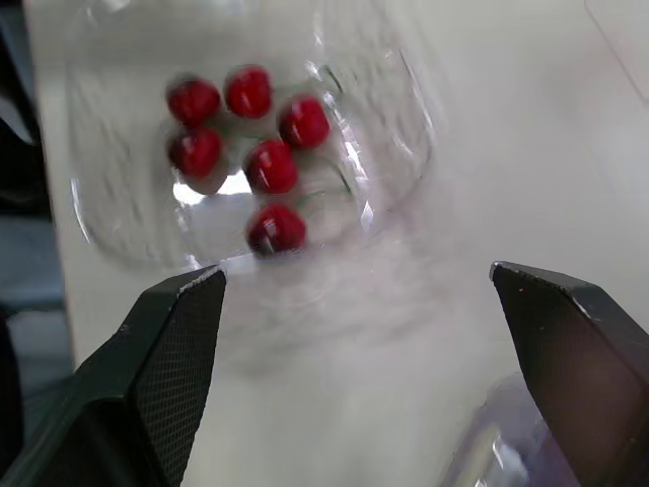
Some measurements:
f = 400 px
**Question:** Could you tell me whether the red cherry seen at x=248, y=90 would fit into a gap 59 millimeters wide?
**Answer:** yes

**Question:** What is the distance between the camera and the red cherry seen at x=248, y=90? [millimeters]
**Answer:** 238 millimeters

